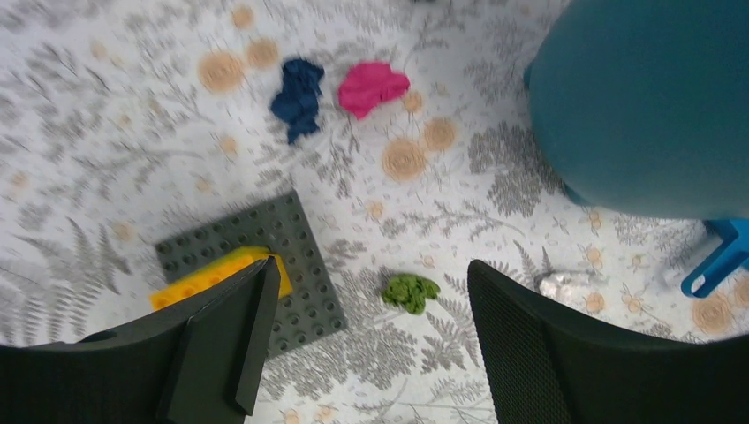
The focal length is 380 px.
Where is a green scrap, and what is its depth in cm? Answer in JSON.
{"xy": [408, 293], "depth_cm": 32.0}
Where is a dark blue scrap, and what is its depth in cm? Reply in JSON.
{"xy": [297, 97], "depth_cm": 32.9}
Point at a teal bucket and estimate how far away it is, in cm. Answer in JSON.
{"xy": [645, 97], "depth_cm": 20.0}
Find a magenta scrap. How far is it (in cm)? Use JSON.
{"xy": [371, 86], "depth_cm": 32.5}
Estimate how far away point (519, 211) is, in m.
0.351
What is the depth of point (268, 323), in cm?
13.5
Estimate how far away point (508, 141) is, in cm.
35.4
